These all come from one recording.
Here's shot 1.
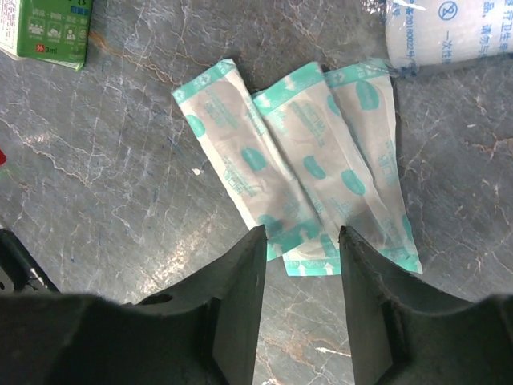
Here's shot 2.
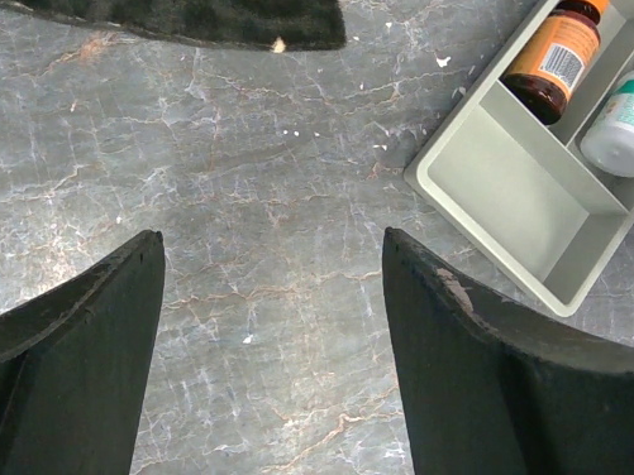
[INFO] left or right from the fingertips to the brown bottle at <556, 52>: right
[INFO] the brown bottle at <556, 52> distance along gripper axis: 19.9cm
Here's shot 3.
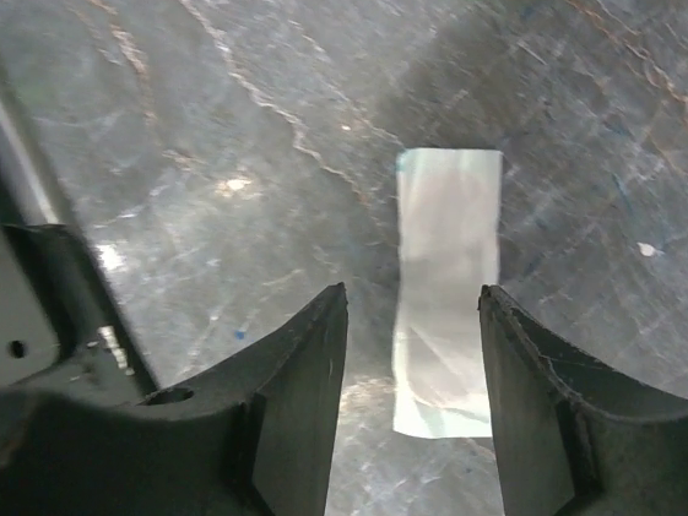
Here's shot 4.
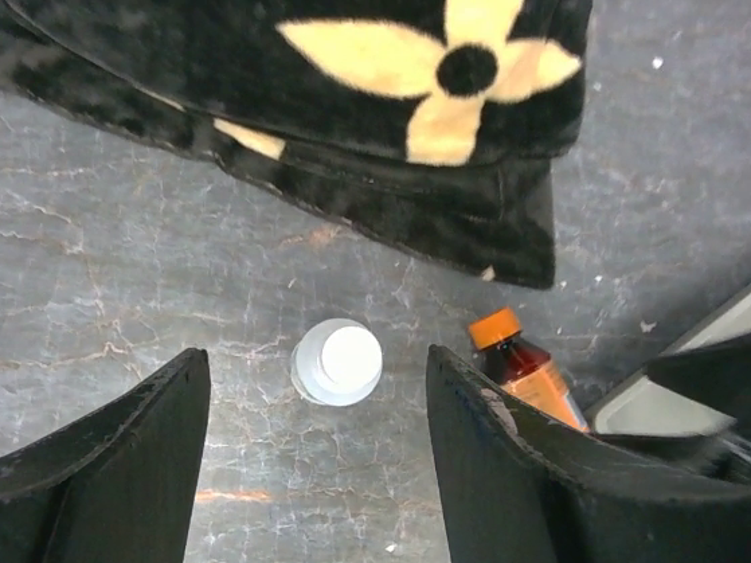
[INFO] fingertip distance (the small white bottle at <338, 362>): 12.4cm
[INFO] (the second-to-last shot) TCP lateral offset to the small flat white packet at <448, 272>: right by 1.1cm
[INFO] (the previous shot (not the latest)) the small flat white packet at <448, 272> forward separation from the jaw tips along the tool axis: 1.2cm
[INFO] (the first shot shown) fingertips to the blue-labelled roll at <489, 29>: 9.8cm
